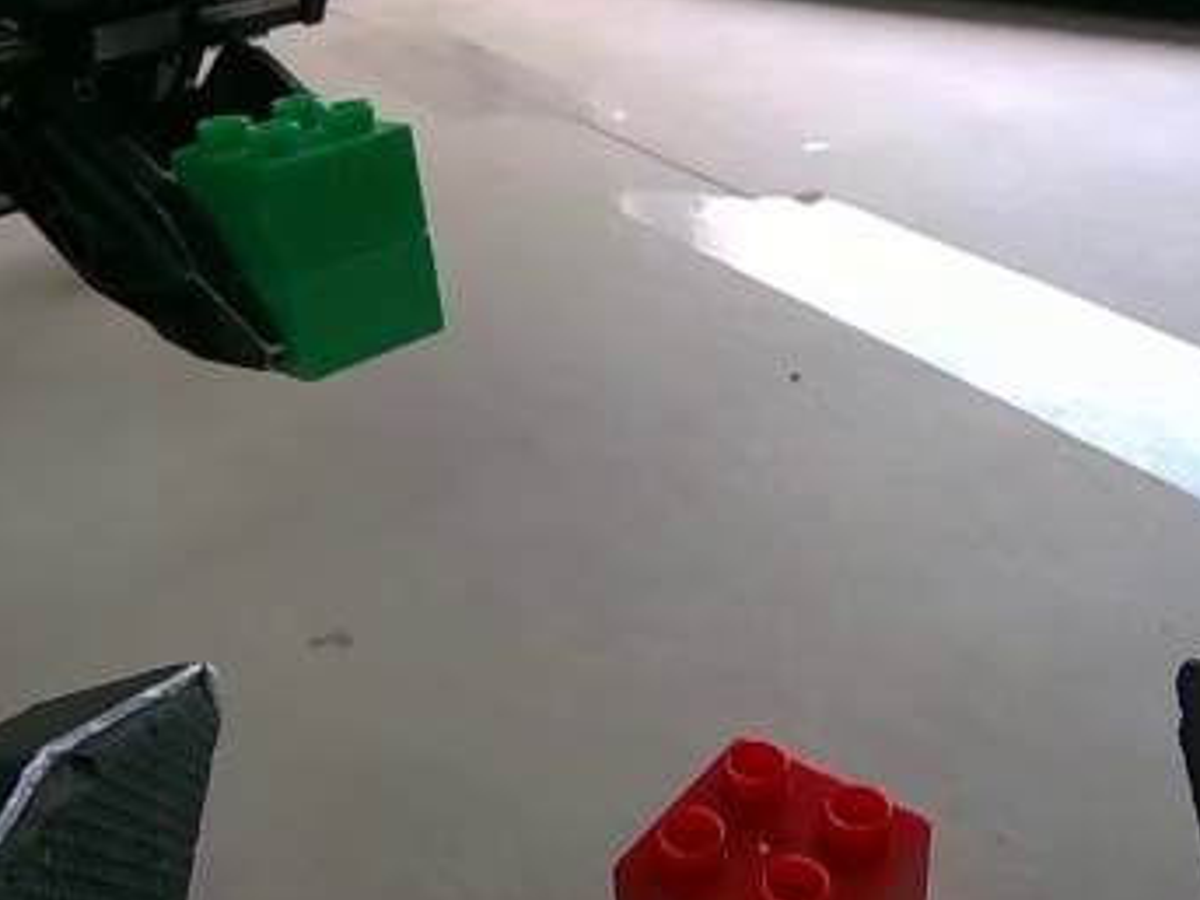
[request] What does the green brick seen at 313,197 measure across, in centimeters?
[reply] Roughly 3.2 centimeters.
